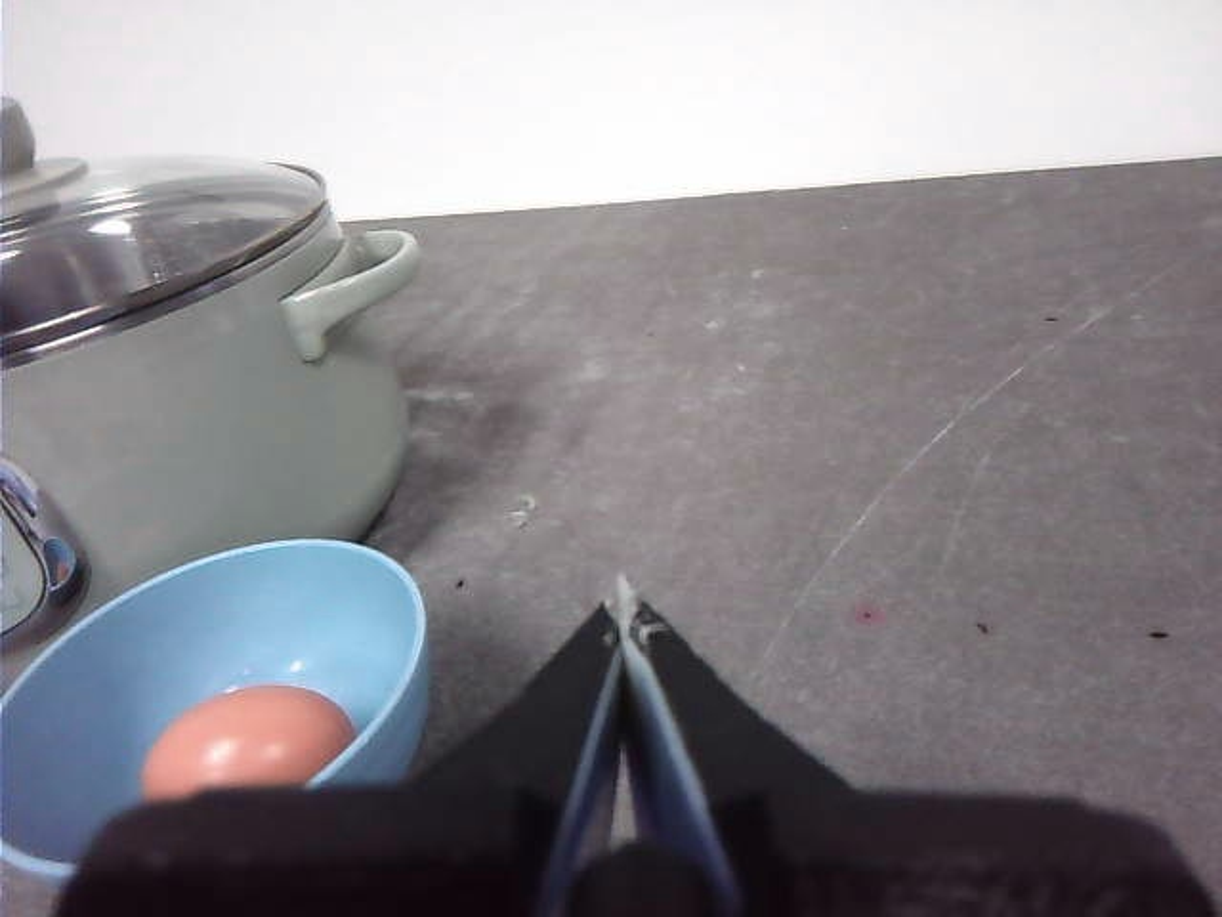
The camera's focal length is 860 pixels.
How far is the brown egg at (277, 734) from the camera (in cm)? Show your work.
Physical span ≈ 5.7 cm
Edge pixels: (152, 748), (355, 726)
Apparent span = √((355 − 152)² + (748 − 726)²) = 204 px
Depth = focal length × physical span ÷ apparent span = 860 × 5.7 ÷ 204 = 24.0 cm
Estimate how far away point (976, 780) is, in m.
0.24
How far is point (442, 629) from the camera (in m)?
0.33
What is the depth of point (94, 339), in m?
0.26
